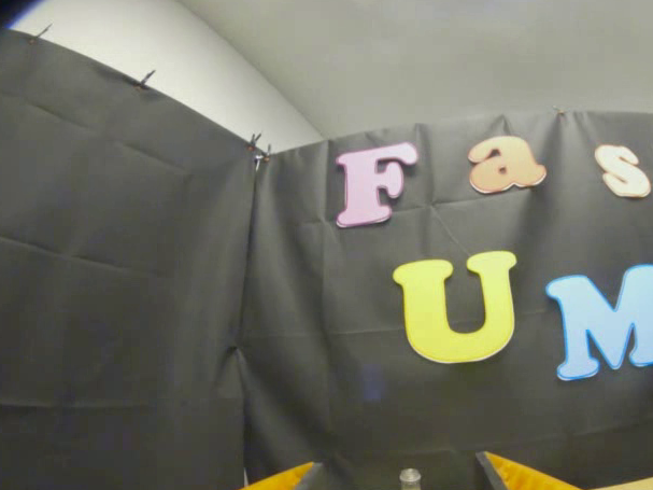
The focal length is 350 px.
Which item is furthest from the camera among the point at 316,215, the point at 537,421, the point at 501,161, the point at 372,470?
the point at 316,215

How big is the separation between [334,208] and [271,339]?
0.541 m

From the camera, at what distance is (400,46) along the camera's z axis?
2.079m

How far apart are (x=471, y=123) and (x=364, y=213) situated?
1.832 feet

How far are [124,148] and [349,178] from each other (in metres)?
0.782

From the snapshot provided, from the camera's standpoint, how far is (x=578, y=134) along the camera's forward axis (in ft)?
3.046

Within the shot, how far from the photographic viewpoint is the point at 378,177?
45.94 inches

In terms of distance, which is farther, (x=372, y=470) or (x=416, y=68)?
(x=416, y=68)

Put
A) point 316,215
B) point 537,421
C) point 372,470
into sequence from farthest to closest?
point 316,215 → point 372,470 → point 537,421

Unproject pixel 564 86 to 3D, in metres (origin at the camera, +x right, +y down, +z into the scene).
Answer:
(1.634, -1.434, 1.849)

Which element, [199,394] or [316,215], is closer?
[199,394]

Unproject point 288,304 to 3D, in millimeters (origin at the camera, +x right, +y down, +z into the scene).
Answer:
(-127, 216, 1108)

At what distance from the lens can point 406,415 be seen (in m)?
0.806

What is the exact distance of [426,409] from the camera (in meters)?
0.789

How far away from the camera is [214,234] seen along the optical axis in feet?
3.767

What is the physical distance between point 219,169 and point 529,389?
130.5 centimetres

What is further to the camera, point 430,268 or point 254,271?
point 254,271

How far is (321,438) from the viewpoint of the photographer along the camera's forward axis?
901mm

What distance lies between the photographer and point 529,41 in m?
1.633

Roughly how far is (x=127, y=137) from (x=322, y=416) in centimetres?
114.5

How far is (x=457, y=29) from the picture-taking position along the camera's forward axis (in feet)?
5.897

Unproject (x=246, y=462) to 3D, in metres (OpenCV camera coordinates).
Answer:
(-0.326, 0.826, 0.951)

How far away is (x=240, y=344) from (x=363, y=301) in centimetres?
46.1
